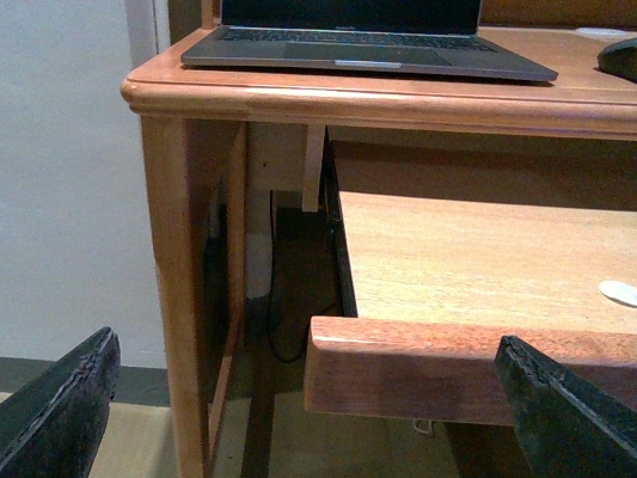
<question>How far sideways must you move the gripper to be aligned with the small white disc at (x=617, y=290)? Give it in cm.</question>
<answer>20.1 cm to the right</answer>
<question>how far ahead of the gripper tips is the small white disc at (x=617, y=290) along its axis
Give it in cm.</question>
<answer>about 15.3 cm</answer>
